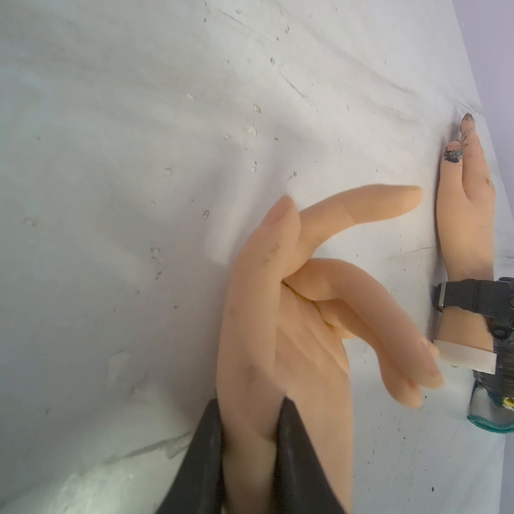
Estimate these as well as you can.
Query: In which direction and by how much should the end effector translate sideways to align with the black watch at pixel (492, 298) (inches)? Just the number. Positive means left.
Result: -8.1
Query: What's the distance from my viewpoint to the black watch at pixel (492, 298) (inches)? Just the number.
Result: 9.7
